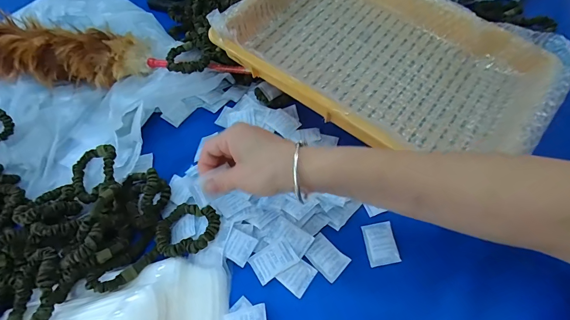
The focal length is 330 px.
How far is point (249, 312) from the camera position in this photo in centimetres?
32.2

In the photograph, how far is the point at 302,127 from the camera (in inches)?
18.49

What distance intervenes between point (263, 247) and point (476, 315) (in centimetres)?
21.8

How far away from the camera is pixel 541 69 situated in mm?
416

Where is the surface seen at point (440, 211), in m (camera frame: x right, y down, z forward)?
(0.129, 0.043, 0.269)

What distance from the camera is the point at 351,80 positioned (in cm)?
45.0

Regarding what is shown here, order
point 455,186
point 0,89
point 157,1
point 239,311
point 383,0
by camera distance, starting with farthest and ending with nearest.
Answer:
point 157,1 > point 0,89 > point 383,0 > point 239,311 > point 455,186

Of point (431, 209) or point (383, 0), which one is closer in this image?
point (431, 209)

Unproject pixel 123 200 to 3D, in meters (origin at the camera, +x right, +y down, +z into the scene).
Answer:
(-0.201, 0.051, 0.404)

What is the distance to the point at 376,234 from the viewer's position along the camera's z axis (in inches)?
14.17

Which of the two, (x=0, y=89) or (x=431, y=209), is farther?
(x=0, y=89)

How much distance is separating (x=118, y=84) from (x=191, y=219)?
0.284 meters

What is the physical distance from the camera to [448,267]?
1.090 ft

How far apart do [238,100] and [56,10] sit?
47.4 cm

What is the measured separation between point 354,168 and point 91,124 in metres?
0.444

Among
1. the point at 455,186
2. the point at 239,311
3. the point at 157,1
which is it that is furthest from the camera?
the point at 157,1

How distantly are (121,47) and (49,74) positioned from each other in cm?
13.6

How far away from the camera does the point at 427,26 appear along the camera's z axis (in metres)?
0.490

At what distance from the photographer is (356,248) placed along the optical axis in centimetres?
35.5

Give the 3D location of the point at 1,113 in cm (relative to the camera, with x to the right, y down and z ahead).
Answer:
(-43.9, -7.3, 50.4)

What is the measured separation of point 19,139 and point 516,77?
0.718m

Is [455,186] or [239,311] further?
[239,311]

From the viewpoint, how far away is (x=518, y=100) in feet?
1.359
